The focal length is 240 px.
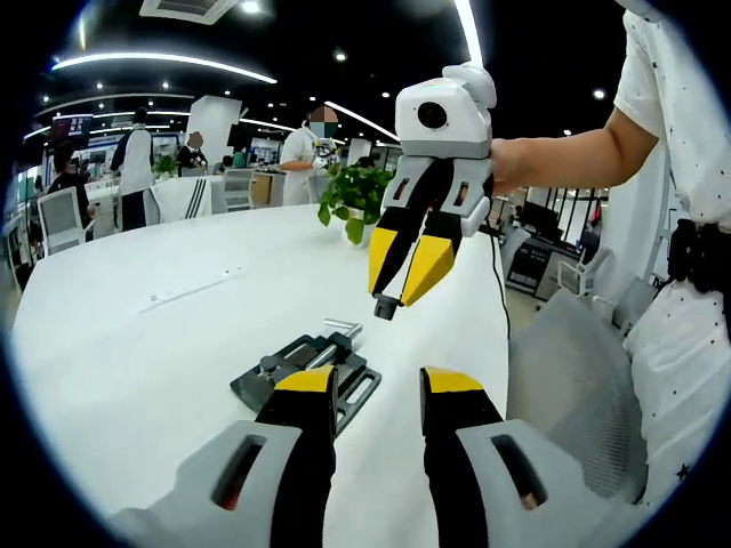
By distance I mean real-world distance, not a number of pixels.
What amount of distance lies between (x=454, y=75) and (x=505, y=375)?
1.394 feet

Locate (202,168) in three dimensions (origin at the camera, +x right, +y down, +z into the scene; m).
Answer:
(-2.828, -1.570, 2.994)

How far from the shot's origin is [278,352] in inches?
12.02

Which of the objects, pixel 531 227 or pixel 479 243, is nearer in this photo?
pixel 479 243

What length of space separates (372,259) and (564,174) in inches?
9.72

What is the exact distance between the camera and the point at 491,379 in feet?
1.069

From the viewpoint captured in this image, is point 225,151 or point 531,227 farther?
point 225,151

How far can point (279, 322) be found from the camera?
1.241ft

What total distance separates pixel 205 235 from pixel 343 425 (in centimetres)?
75.6

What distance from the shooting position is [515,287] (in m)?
2.694

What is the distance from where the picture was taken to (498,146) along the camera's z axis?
0.187 m

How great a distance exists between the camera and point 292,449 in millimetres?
50

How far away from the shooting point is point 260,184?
402.3 centimetres

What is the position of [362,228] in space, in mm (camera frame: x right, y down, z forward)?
(-41, -116, 796)

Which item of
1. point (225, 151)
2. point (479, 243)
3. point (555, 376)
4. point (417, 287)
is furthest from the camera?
point (225, 151)

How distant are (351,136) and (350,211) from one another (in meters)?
5.786

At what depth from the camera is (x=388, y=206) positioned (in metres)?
0.185

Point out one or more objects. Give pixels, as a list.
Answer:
- vise (299, 368)
